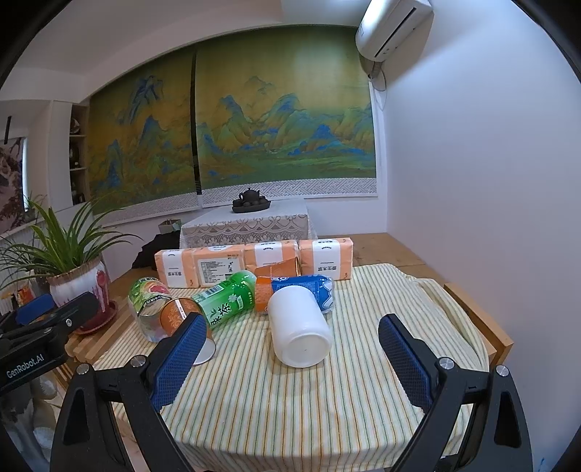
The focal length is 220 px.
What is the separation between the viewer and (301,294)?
0.304 meters

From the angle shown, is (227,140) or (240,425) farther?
(227,140)

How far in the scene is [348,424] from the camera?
6.86 inches

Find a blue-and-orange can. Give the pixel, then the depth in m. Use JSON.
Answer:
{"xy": [315, 285], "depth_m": 0.343}

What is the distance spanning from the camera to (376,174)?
5.581 feet

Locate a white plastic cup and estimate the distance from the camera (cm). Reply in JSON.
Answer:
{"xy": [300, 327], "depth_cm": 24.0}

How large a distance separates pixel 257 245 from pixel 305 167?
1.419 meters

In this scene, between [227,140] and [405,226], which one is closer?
[405,226]

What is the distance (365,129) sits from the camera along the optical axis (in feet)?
5.152

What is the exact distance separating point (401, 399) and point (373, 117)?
1932 millimetres

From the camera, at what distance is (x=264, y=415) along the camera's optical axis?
7.58 inches

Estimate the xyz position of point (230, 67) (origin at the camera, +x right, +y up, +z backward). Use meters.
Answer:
(-0.523, 1.572, -1.368)

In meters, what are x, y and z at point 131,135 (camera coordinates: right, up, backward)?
(-1.548, 1.128, -1.535)

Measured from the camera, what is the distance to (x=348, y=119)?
5.072 ft

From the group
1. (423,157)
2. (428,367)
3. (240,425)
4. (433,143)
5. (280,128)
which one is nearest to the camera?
(428,367)

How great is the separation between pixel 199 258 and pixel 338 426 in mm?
408

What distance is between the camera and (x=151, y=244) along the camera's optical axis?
1472 mm

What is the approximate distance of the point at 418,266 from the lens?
1.212 meters

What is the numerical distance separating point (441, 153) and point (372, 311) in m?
1.054
